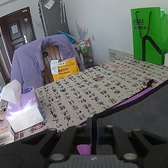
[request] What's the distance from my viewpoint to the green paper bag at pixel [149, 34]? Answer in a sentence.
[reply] The estimated depth of the green paper bag at pixel [149, 34] from the camera is 484 millimeters.
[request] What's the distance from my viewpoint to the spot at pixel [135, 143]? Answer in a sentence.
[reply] The estimated depth of the spot at pixel [135, 143] from the camera is 73 millimeters.
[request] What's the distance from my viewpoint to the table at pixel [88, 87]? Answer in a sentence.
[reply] The estimated depth of the table at pixel [88, 87] from the camera is 449 millimeters.
